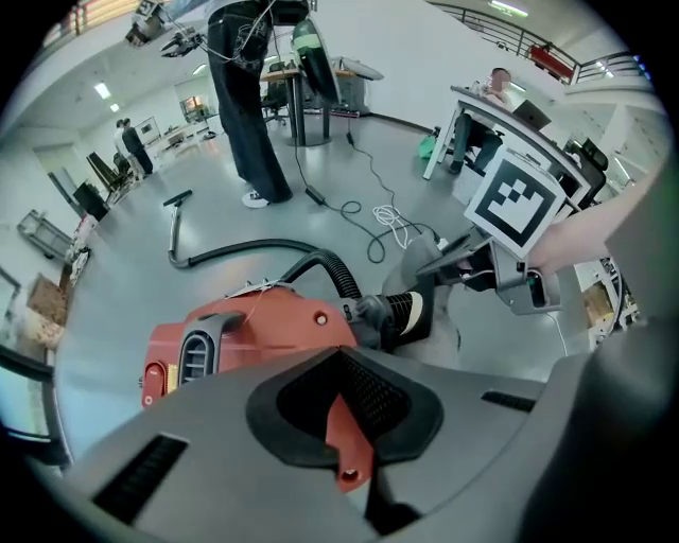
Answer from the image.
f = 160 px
**Question:** Please tell me the depth of the point at (344,336) as seen from the camera.
**Answer:** 14.3 cm

**Question:** Please tell me the depth of the point at (350,358) as seen from the camera.
**Answer:** 9.6 cm

**Question:** Please tell me the depth of the point at (251,255) as seen from the camera.
**Answer:** 65.1 cm

**Question:** Please tell me the depth of the point at (203,185) as seen from the camera.
**Answer:** 101.2 cm

